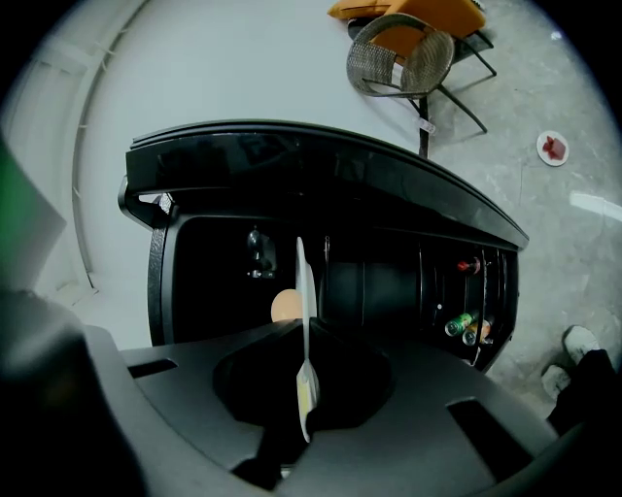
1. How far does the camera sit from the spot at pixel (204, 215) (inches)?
5.5
